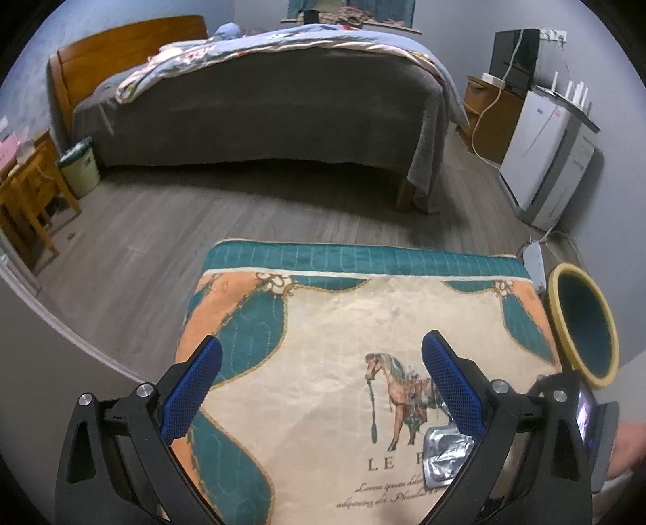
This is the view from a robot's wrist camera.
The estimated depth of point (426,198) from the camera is 29.0 in.
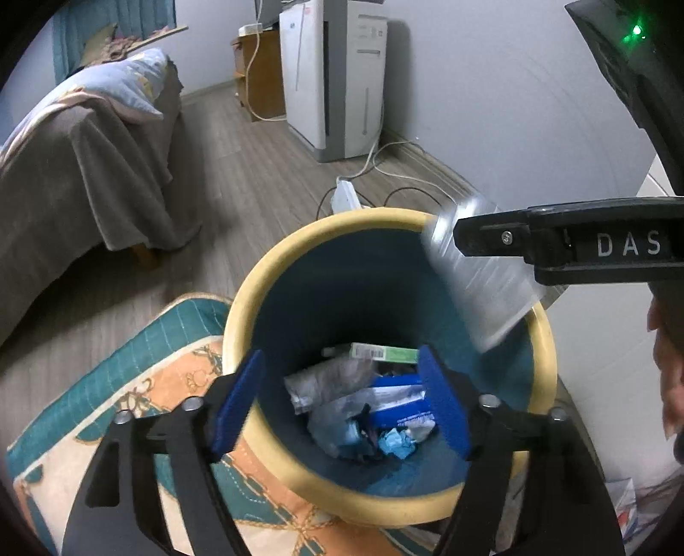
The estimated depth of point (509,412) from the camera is 2.6 in.
